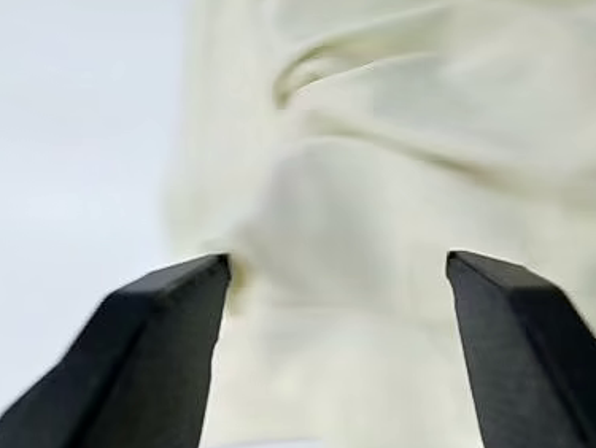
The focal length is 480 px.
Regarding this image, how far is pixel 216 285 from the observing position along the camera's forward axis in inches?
3.87

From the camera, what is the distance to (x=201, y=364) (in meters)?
0.089

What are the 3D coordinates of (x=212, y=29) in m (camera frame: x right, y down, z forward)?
(-0.058, -0.136, 0.363)

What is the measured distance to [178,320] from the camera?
0.078 m

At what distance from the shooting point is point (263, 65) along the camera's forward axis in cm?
31.4

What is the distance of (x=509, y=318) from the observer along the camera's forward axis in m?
0.064

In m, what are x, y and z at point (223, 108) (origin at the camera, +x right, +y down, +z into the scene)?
(-0.046, -0.072, 0.321)

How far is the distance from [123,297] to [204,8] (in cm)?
34.8

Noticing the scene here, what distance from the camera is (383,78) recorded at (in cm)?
25.8

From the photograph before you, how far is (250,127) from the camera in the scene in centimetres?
29.9

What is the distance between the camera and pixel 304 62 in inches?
11.59

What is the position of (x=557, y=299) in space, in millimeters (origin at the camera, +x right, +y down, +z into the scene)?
(37, 11, 64)

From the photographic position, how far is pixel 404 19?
0.275m
